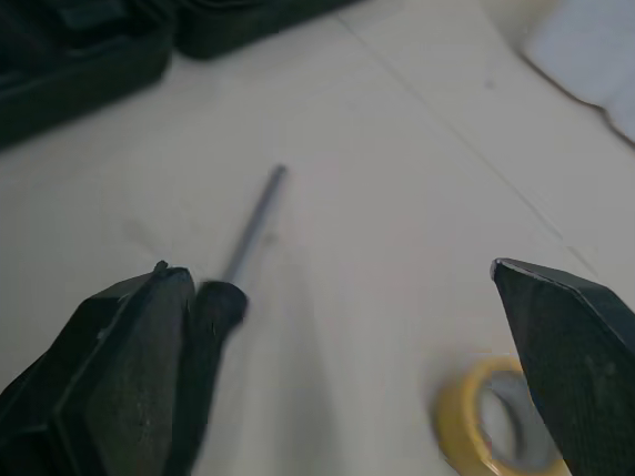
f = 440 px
> Which is farther out, the spot at (150, 404) or the spot at (499, 444)?
the spot at (499, 444)
> Which one's nearer, the yellow tape roll at (491, 428) or the spot at (380, 29)?
the yellow tape roll at (491, 428)
> Which has the larger distance to the camera, the spot at (480, 397) or the spot at (242, 57)?
the spot at (242, 57)
> What depth does the camera see the spot at (495, 454) at in mm?
153 millimeters
> Work out how far the spot at (593, 297) is from the camera's viewpoint. Answer in mm.
70 millimeters
> Can you estimate how far the yellow tape roll at (491, 428) is from the spot at (150, 404) in mm?
138 millimeters
